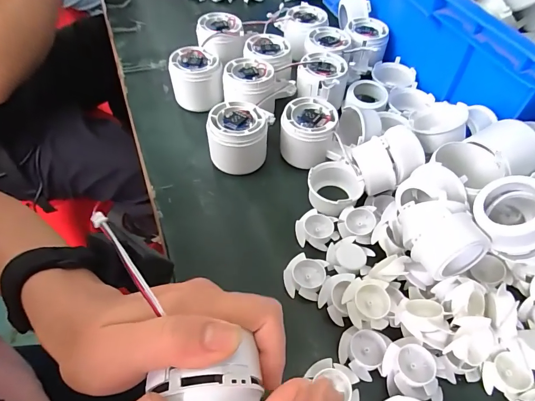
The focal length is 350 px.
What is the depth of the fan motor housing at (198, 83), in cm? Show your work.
Endpoints: (196, 45), (196, 113)
Actual span ≈ 8.0 cm
Span in pixels = 113 - 45 = 68 px
Depth = focal length × actual span / span in pixels = 350 × 8.0 / 68 = 41.2 cm
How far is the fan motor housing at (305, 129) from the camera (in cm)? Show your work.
Endpoints: (308, 97), (308, 170)
Actual span ≈ 7.7 cm
Span in pixels = 170 - 97 = 73 px
Depth = focal length × actual span / span in pixels = 350 × 7.7 / 73 = 36.9 cm
